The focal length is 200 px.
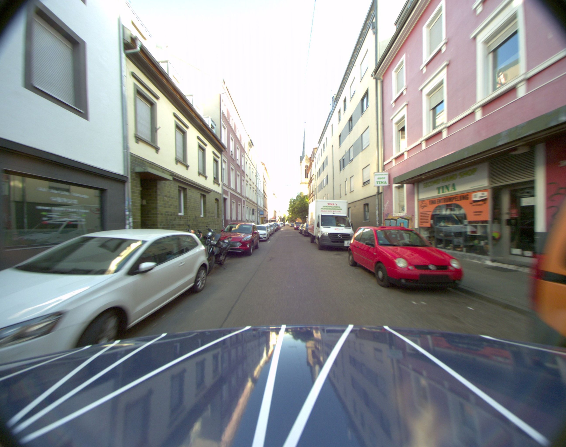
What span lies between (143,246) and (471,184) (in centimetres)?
932

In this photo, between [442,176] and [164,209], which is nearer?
[442,176]

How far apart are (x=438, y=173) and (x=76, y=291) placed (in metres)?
9.40

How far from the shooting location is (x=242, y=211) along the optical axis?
25356 mm

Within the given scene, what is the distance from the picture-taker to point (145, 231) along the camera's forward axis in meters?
8.76

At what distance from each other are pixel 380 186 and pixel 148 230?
12.3 metres

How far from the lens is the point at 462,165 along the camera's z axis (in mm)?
5885

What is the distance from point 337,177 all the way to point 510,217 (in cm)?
1890

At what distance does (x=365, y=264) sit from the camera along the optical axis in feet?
18.4

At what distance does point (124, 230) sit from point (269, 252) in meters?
6.75

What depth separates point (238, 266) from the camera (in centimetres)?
824

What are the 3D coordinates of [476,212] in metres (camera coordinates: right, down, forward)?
(6.23, -0.42, 6.42)

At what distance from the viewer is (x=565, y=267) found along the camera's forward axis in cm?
149

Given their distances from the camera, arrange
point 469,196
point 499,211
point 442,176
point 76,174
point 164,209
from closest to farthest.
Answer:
1. point 76,174
2. point 499,211
3. point 469,196
4. point 442,176
5. point 164,209

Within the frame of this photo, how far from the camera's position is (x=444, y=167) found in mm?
6469

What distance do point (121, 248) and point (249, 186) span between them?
28106 millimetres

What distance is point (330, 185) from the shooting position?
2848 centimetres

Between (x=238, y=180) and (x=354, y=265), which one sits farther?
(x=238, y=180)

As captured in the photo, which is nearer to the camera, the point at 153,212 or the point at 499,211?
the point at 499,211

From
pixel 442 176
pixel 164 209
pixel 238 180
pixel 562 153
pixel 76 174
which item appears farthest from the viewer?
pixel 238 180

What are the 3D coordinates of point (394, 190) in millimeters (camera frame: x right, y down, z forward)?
(6245, -2015, 11288)

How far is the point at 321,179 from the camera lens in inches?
1391

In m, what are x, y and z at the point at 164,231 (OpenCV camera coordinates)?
(-5.58, 0.28, 9.30)
